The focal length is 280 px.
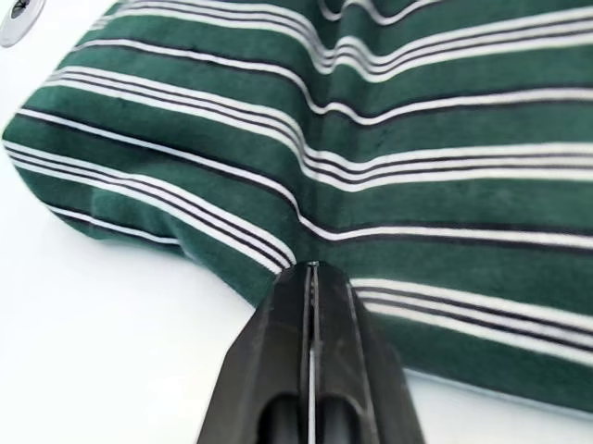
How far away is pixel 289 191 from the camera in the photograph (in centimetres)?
10.4

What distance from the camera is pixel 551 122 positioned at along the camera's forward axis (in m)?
0.096

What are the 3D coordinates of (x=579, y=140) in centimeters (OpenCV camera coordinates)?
(9.3, -3.4, 9.3)

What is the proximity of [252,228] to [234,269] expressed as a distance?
0.052 ft

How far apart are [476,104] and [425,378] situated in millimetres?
98

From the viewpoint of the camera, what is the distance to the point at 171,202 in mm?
109

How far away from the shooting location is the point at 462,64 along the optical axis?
0.344 ft

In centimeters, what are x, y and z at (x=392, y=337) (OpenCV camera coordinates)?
(2.9, 3.1, 8.9)

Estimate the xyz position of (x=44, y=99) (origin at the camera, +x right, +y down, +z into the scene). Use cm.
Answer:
(-11.3, -6.2, 12.1)

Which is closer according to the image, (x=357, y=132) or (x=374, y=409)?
(x=374, y=409)

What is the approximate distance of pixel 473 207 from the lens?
0.306 ft

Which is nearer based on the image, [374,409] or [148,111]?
[374,409]

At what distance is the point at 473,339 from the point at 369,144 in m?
0.077

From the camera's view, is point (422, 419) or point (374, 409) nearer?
point (374, 409)

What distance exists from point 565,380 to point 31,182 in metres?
0.221

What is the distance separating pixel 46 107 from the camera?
120 mm

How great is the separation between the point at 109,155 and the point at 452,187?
0.445ft

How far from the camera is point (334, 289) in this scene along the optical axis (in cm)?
7.3

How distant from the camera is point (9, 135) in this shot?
0.405 ft

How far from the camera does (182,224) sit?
0.106m

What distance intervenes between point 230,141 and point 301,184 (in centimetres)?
3.2
